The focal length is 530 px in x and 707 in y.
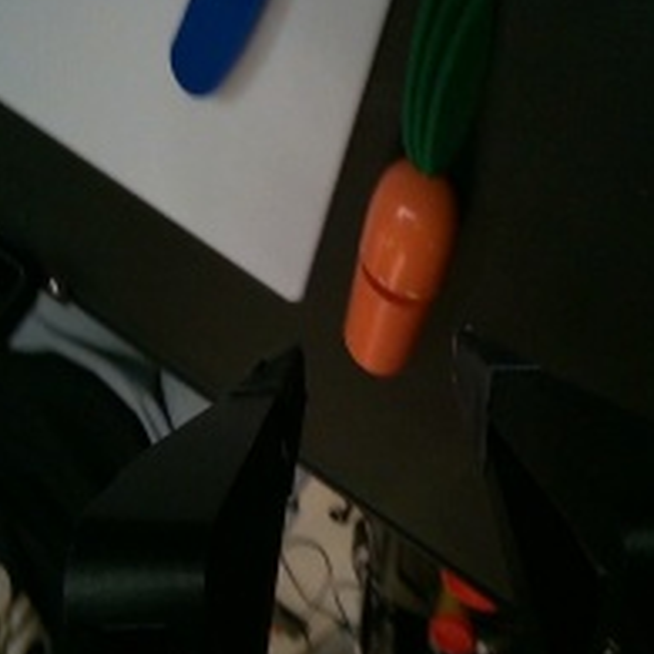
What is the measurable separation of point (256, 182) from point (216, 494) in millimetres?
181

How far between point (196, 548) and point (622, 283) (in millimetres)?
186

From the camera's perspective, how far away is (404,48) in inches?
7.69

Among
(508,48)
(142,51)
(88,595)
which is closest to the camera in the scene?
(88,595)

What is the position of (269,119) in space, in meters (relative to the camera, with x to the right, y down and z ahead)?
(-0.025, -0.068, 0.230)

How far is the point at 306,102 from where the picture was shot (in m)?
0.220

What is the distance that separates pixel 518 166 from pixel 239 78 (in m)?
0.120

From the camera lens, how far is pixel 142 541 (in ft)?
0.242

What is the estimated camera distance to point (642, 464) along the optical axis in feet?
0.254

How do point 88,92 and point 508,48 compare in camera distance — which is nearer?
point 508,48

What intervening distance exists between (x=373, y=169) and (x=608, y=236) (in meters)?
0.095

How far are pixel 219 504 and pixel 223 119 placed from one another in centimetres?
18.7

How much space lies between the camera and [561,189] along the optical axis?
19.3 cm

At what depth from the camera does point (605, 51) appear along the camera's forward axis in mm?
169

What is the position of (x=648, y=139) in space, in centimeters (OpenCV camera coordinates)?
(11.2, -4.9, 17.4)

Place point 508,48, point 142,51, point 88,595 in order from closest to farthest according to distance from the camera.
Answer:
point 88,595, point 508,48, point 142,51

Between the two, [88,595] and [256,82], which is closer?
[88,595]

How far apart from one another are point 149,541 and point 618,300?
0.630 feet

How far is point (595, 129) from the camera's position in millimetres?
180

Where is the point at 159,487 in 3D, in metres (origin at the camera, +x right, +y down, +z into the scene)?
(-0.026, 0.018, 0.083)

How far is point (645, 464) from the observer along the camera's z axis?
0.077 meters

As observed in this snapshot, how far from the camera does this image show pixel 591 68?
0.173 metres
